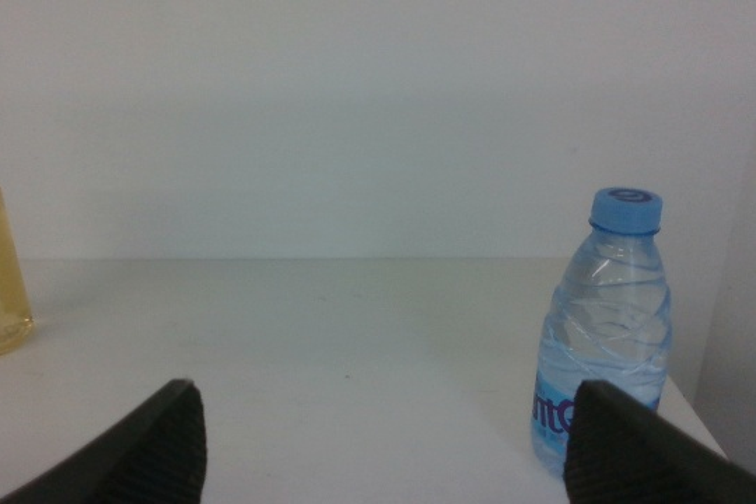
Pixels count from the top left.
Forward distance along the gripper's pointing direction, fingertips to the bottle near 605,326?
18.5 cm
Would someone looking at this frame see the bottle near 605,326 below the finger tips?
no
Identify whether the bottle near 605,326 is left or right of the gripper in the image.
right
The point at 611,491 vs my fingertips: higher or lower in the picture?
lower
